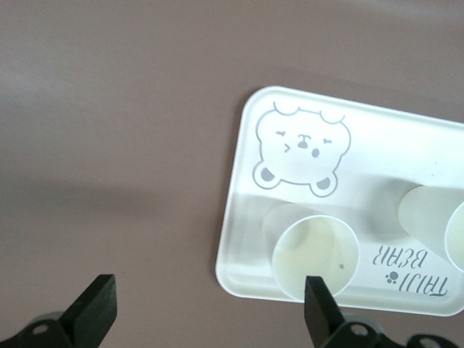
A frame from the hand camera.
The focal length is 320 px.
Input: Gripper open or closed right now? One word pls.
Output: Open
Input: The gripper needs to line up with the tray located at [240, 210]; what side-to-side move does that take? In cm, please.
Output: right 2.1 cm
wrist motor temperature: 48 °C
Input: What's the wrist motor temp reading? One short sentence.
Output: The wrist motor is at 48 °C.
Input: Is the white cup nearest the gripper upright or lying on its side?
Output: Upright
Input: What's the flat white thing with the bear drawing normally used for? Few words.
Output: Carrying or serving items
